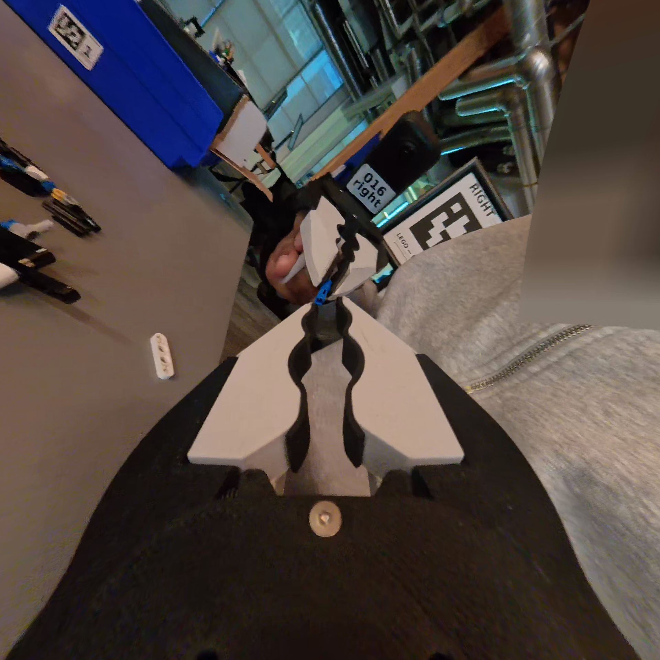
Assess if the spot at pixel (x=551, y=386) is at a larger distance from the camera than the spot at pixel (x=161, y=16). (yes/no)
Answer:
No
how far away is the spot at pixel (x=565, y=414) from the camera in this shot
Round it.
Answer:
16 cm
Depth-wise, how much farther is the spot at pixel (x=524, y=5) than the spot at pixel (x=501, y=346)? Round it.
Answer:
164 cm
How much farther off is the spot at pixel (x=271, y=37) than the spot at pixel (x=150, y=508)? Round it.
Answer:
455 cm
how far away is the spot at pixel (x=271, y=37) from the spot at pixel (x=551, y=386)
Round it.
Answer:
670 cm
